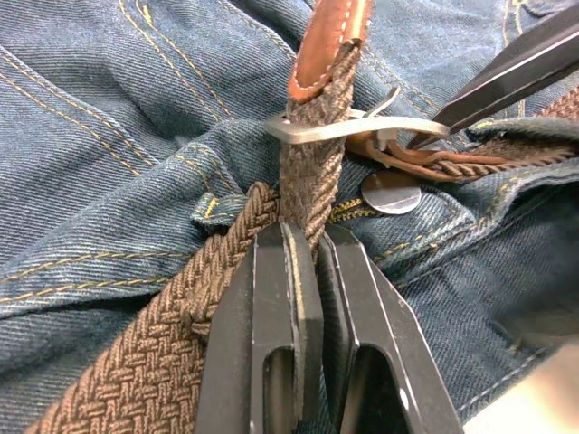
Input: Which is the more faraway one, pixel x=231, y=223 or pixel x=437, y=59? Tell me briefly.
Output: I think pixel x=437, y=59.
Input: What is the true 3D distance from pixel x=517, y=405 to the braided belt @ x=137, y=362? [inches] Tell me briefly.
Output: My estimate is 4.0 inches.
Input: Which is farther out, pixel x=214, y=142 or the braided belt @ x=137, y=362? Tell me briefly.
Output: Probably pixel x=214, y=142.
Input: How far is pixel x=393, y=228 from me, looking through this camera? [inches] Tell me briefly.
Output: 3.9 inches, roughly.
Input: What's the camera's distance to pixel x=466, y=201? [inches] Tell me briefly.
Output: About 4.1 inches from the camera.
Input: Estimate the distance from the camera to pixel x=470, y=396. [inches] Tell me briefly.
Output: That's 3.6 inches.
